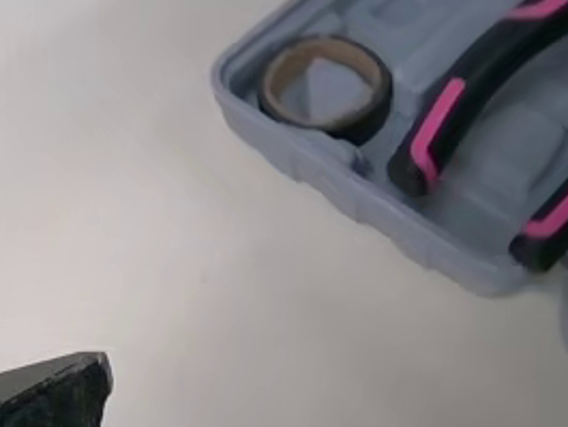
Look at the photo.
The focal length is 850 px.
Query: What's the z-distance of the brown tape roll at (318, 125) from the camera?
[1] 469 millimeters [2] 262 millimeters
Result: [2] 262 millimeters
Query: What's the distance to pixel (249, 292) from the camera position?
[1] 240 millimeters [2] 113 millimeters
Result: [1] 240 millimeters
Query: How far is pixel (191, 219) located from the brown tape roll at (318, 125)?
[1] 100 millimeters [2] 206 millimeters [3] 48 millimeters
Result: [3] 48 millimeters
Query: Let me know the depth of pixel (549, 18).
[1] 912 millimeters [2] 471 millimeters [3] 243 millimeters
Result: [3] 243 millimeters
Query: I want to know how far pixel (425, 284) is from pixel (491, 91).
[1] 58 millimeters [2] 38 millimeters
Result: [1] 58 millimeters
Query: Pixel (425, 284) — depth?
[1] 237 millimeters [2] 401 millimeters
Result: [1] 237 millimeters
Query: Judge whether pixel (491, 91) lies more than 100 millimeters away from the camera.
[1] Yes [2] No
Result: [1] Yes
